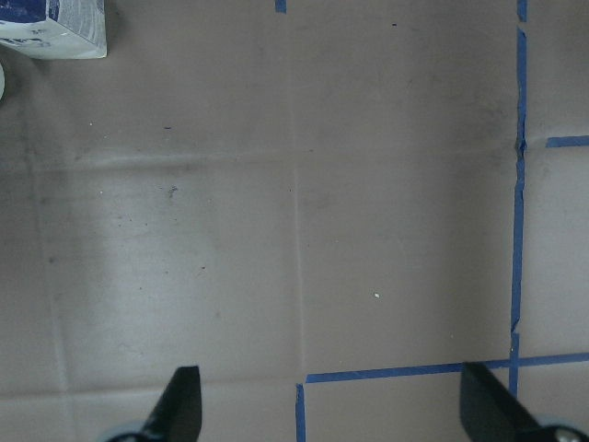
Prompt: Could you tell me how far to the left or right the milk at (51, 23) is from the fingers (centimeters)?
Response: 18.8 cm left

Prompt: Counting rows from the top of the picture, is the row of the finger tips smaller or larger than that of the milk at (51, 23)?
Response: larger

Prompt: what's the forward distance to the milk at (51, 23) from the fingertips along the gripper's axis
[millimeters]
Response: 161 mm

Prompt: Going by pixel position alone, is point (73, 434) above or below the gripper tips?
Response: below

